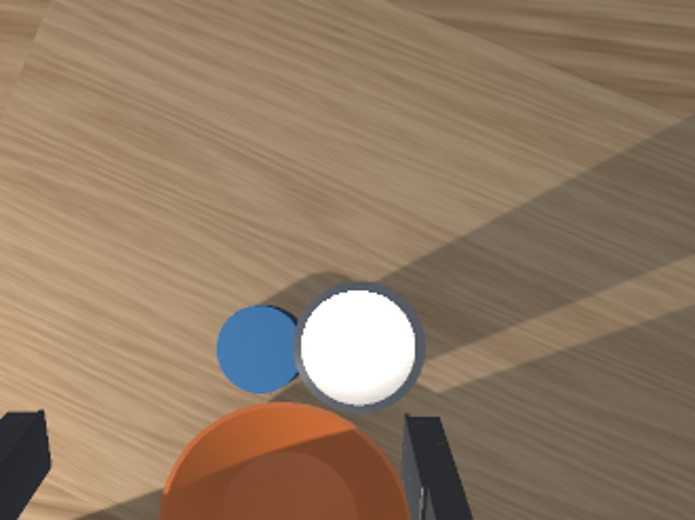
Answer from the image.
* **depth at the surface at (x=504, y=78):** 40.9 cm.
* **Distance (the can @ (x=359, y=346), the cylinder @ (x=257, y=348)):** 13.0 cm.
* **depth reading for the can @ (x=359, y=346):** 27.2 cm.
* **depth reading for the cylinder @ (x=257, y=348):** 38.9 cm.
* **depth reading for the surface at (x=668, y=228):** 39.6 cm.
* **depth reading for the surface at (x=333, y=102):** 41.6 cm.
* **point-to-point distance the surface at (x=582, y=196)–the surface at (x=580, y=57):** 7.8 cm.
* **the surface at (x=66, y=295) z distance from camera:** 42.2 cm.
